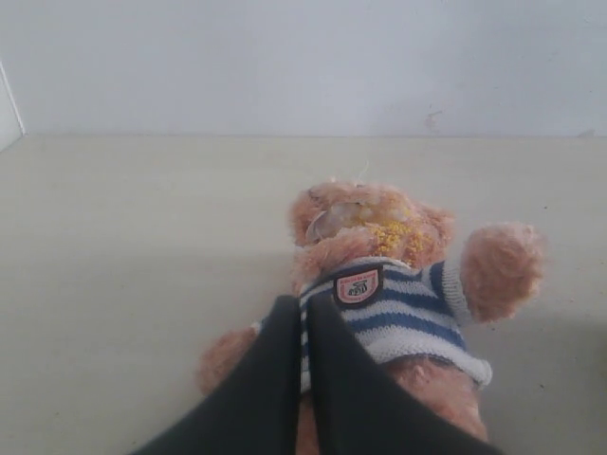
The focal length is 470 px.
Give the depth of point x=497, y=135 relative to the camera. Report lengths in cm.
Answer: about 67.3 centimeters
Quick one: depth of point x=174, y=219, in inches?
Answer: about 19.6 inches
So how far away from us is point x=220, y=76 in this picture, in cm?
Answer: about 63.9 centimeters
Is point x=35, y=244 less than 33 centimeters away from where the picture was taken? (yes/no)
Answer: no
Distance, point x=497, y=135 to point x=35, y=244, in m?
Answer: about 0.597 meters
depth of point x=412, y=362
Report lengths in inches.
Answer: about 8.8 inches
